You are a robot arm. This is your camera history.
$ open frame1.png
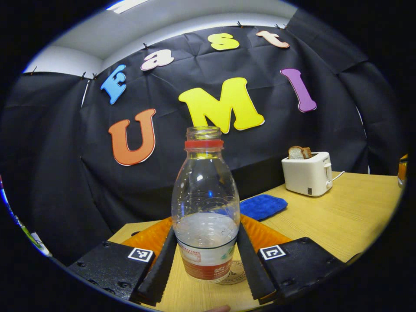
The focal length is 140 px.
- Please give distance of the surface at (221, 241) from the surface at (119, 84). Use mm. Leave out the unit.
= 1027
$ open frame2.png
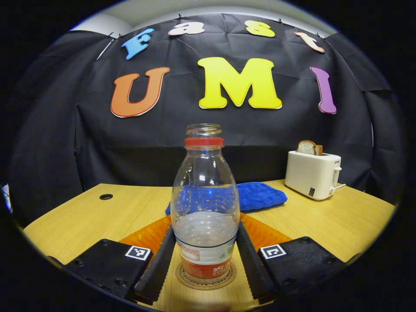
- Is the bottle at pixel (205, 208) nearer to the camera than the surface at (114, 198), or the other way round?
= bottle at pixel (205, 208)
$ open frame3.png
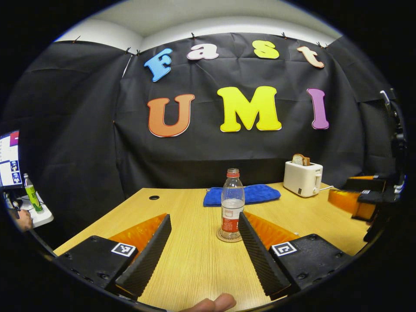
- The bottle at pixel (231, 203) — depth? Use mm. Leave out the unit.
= 297
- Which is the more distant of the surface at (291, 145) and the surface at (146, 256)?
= surface at (291, 145)
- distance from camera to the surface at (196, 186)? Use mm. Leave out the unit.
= 757
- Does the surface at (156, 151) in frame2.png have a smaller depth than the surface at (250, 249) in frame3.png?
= no
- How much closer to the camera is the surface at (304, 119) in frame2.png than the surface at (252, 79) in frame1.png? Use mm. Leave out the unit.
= 97
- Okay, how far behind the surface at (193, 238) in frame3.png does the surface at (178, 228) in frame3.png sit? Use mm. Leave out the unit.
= 52
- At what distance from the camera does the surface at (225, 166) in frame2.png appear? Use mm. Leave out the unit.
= 103
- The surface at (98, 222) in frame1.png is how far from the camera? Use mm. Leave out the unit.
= 490
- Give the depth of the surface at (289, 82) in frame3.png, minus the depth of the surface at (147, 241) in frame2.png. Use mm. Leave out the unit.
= 556
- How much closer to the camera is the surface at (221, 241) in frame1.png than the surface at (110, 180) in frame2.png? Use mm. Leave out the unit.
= 455
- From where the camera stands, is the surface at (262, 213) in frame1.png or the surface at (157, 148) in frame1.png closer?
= surface at (262, 213) in frame1.png
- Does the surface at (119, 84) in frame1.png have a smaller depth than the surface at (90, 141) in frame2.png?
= no
